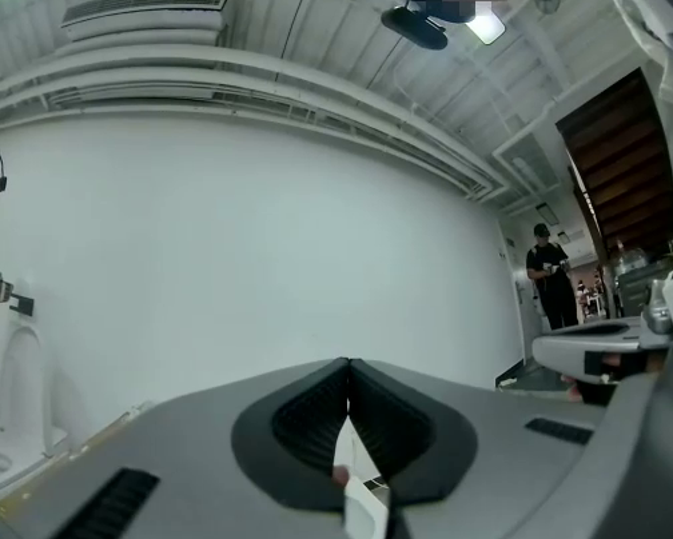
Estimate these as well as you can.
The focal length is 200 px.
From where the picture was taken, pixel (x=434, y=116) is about 154.7 cm away.
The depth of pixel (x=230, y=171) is 112.2 cm.
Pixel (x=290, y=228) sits 118.4 cm from the camera.
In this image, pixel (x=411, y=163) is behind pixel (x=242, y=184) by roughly 82.4 cm.
